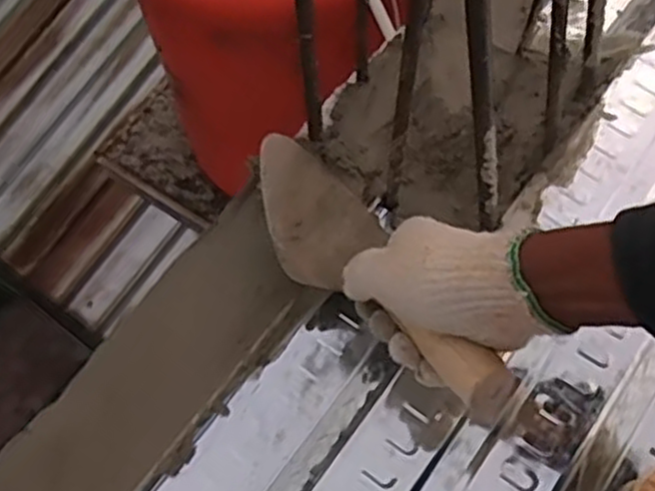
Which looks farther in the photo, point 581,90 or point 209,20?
point 209,20

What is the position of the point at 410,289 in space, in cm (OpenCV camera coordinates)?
(4.8, 2.6, 43.4)

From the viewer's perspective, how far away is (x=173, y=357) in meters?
0.600

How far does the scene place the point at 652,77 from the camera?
629 millimetres

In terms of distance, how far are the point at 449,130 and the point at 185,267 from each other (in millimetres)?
256

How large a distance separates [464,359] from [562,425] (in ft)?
0.408

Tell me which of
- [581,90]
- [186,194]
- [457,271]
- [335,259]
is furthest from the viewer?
[186,194]

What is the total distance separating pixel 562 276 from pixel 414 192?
0.253 meters

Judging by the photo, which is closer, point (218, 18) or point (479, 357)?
point (479, 357)

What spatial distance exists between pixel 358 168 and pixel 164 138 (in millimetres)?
2050

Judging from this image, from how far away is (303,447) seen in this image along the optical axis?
0.546 m

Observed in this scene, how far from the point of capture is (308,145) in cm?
64.8

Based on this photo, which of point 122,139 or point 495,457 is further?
point 122,139

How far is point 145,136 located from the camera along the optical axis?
8.401ft

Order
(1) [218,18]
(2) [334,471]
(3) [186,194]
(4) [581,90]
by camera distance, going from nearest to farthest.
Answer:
(2) [334,471] → (4) [581,90] → (1) [218,18] → (3) [186,194]

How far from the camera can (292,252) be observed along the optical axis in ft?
1.865

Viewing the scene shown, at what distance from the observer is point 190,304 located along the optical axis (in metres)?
0.616

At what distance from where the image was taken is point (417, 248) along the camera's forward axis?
43.7cm

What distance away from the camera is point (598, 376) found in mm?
523

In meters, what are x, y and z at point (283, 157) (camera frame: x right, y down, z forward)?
(-0.036, -0.072, 0.621)

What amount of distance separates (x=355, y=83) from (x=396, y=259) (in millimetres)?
285

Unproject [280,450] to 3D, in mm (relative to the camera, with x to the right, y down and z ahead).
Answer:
(-34, 148, 547)

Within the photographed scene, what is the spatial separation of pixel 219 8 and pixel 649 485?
5.196 feet
